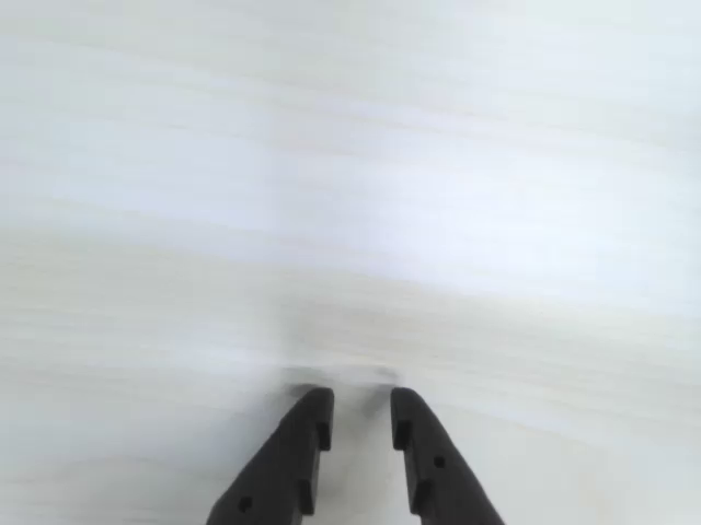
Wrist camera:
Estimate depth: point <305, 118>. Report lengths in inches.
Somewhere near 5 in.

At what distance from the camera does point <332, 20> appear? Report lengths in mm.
Maybe 125 mm.

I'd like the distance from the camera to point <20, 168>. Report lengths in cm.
12 cm from the camera.

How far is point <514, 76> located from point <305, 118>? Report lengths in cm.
7 cm

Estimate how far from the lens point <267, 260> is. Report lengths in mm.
Its depth is about 126 mm.

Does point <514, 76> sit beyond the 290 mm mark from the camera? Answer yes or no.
No

